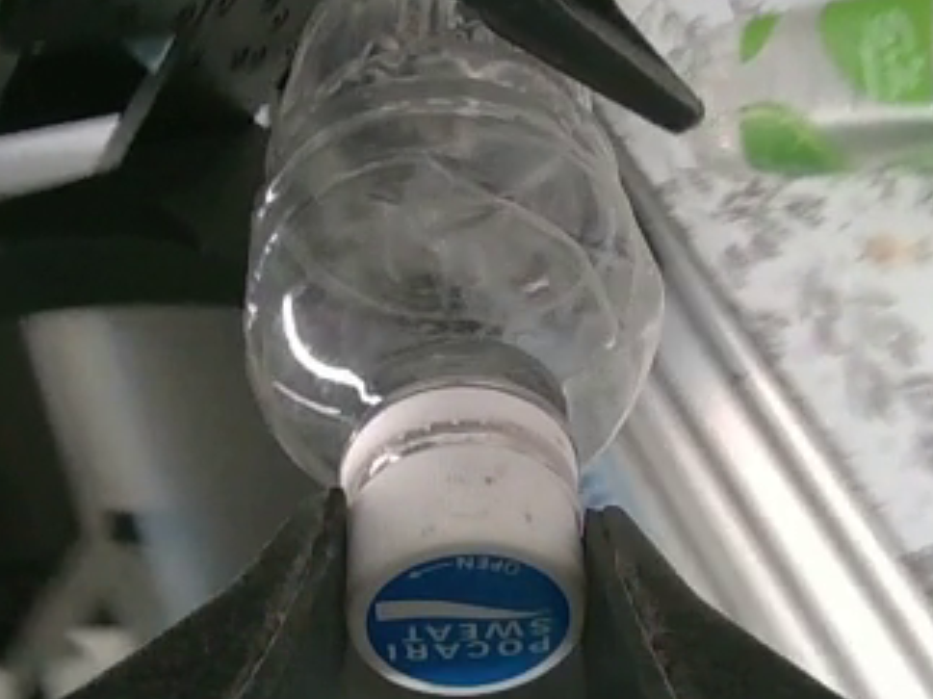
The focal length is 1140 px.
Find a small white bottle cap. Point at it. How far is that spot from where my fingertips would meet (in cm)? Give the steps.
Where the fingertips would meet: at (471, 520), depth: about 14.9 cm
Small white bottle cap: at (463, 582), depth: about 11.0 cm
Forward = object depth - fingertip depth = 11.0 - 14.9 = -3.9 cm
Right of the fingertips: about 0.0 cm
Down from the fingertips: about 0.1 cm
Total distance = sqrt(forward^2 + right^2 + down^2) = sqrt((-3.9)^2 + 0.0^2 + 0.1^2) = 3.9 cm
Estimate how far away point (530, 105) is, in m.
0.184
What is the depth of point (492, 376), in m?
0.148
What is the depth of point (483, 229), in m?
0.168
